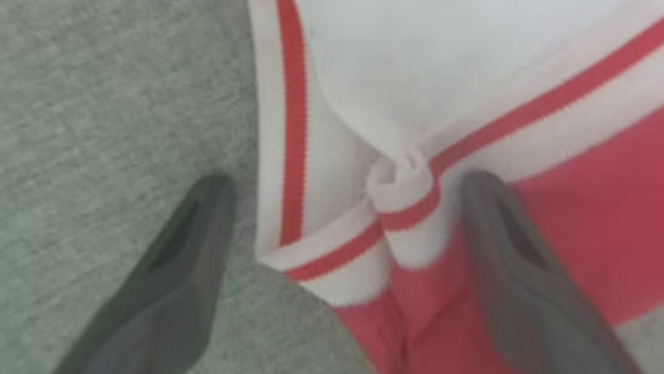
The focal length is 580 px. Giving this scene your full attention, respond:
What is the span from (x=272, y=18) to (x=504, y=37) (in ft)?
0.124

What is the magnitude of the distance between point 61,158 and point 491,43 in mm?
74

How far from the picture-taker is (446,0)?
90mm

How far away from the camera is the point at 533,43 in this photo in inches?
3.65

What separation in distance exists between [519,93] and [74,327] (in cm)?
8.9

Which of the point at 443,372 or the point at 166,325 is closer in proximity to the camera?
the point at 166,325

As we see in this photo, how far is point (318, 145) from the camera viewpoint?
0.097 m

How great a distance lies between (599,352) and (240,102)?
64 millimetres

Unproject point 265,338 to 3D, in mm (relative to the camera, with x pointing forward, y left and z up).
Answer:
(110, 12, -28)

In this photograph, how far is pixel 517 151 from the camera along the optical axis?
0.099 metres

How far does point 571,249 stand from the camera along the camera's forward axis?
10.4cm

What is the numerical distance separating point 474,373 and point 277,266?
4.1 cm

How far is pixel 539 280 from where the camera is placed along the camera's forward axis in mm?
77

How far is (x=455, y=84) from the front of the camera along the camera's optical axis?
3.74 inches

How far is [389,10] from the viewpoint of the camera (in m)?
0.090

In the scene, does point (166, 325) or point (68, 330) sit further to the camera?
point (68, 330)

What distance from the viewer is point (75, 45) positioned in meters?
0.093

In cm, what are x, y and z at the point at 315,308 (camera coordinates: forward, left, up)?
(10.9, 0.3, -2.2)

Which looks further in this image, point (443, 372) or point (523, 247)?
point (443, 372)

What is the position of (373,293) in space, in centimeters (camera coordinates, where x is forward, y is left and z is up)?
(10.4, -0.8, -1.9)

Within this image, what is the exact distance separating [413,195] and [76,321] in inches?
2.53
